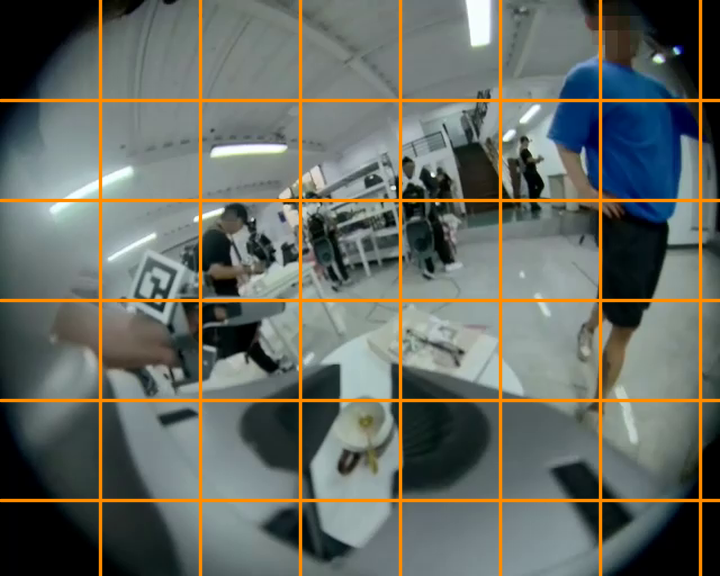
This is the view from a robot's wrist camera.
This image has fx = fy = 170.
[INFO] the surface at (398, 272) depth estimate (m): 2.7
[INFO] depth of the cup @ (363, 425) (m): 0.2
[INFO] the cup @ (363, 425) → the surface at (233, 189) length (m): 5.2
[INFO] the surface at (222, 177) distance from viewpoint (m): 2.5
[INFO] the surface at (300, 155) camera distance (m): 3.3
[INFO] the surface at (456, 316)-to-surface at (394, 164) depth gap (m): 1.4
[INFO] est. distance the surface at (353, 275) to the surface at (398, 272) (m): 1.0
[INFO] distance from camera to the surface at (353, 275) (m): 3.4
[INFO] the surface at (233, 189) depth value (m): 3.3
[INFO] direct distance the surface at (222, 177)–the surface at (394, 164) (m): 3.6
